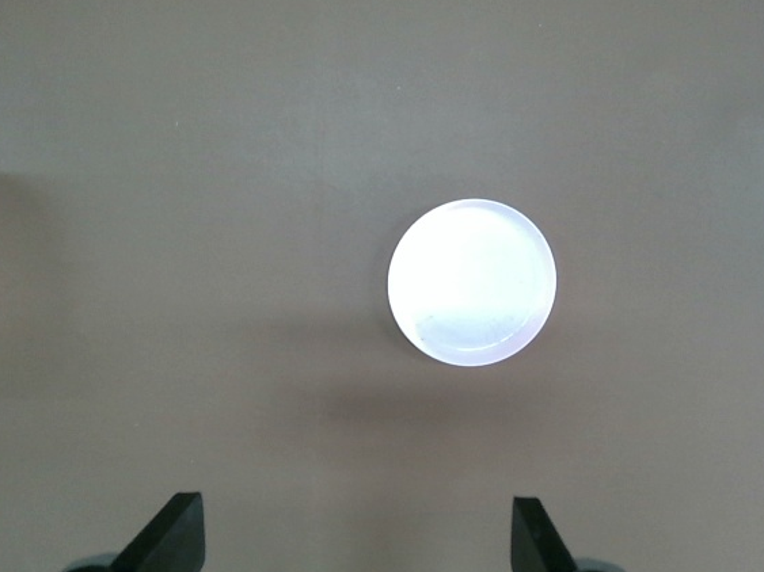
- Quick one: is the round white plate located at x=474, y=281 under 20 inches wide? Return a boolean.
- true
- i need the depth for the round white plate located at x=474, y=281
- About 59.2 centimeters from the camera.
